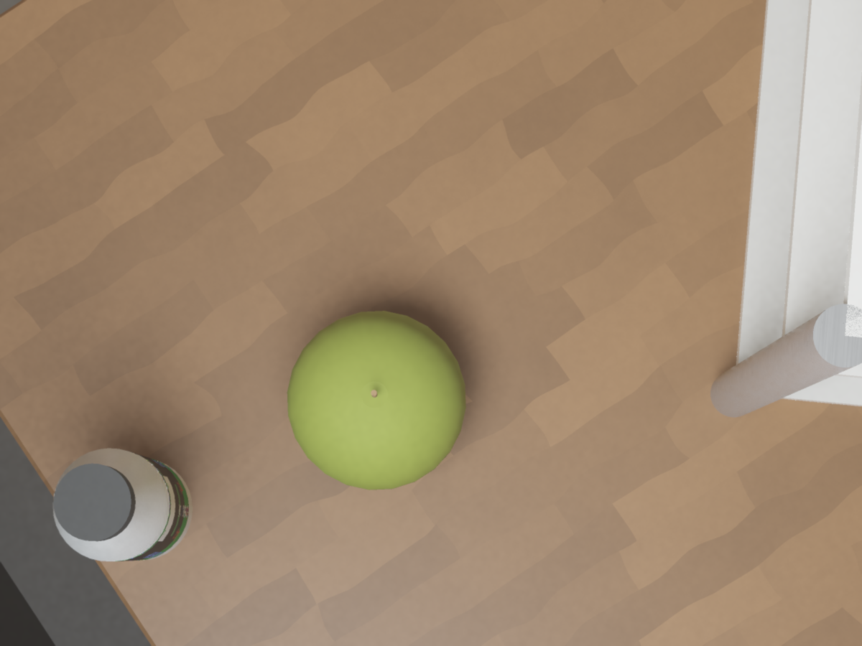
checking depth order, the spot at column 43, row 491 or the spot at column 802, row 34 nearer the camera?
The spot at column 802, row 34
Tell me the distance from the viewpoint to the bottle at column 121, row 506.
About 0.844 m
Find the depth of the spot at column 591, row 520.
About 0.986 m
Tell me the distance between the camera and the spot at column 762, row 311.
About 0.988 m
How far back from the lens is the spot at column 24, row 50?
About 1.009 m
